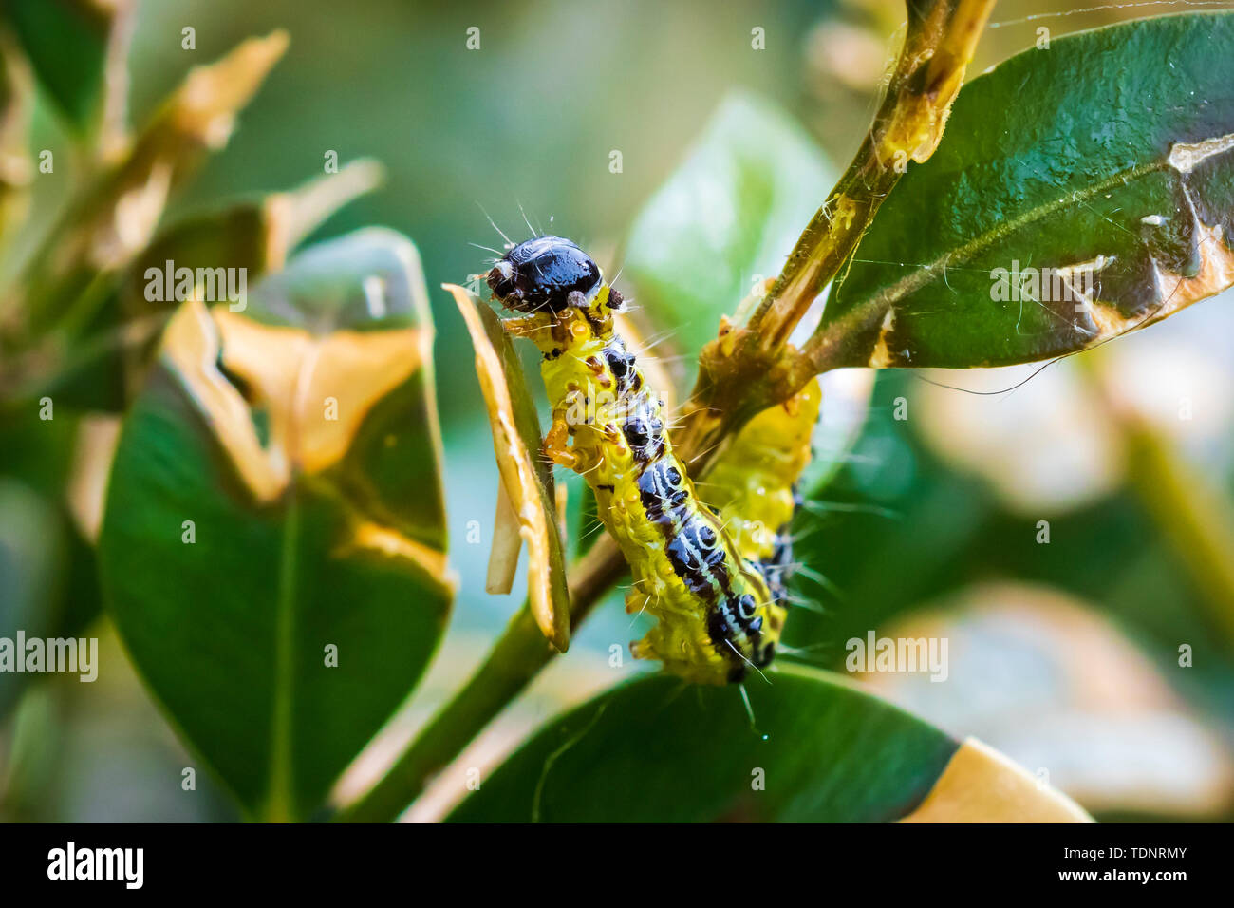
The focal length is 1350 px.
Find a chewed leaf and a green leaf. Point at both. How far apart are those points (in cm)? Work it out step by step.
Chewed leaf: at (737, 757), depth ≈ 3.4 cm
Green leaf: at (287, 521), depth ≈ 3.5 cm
Gap across the image ≈ 1.3 cm
Depth gap = 3.5 − 3.4 = 0.1 cm
Total distance = √(gap across the image² + depth gap²) = √(1.3² + 0.1²) = 1.3 cm
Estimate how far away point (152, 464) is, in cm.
3.5
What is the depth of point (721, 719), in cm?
3.4
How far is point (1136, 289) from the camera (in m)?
0.028
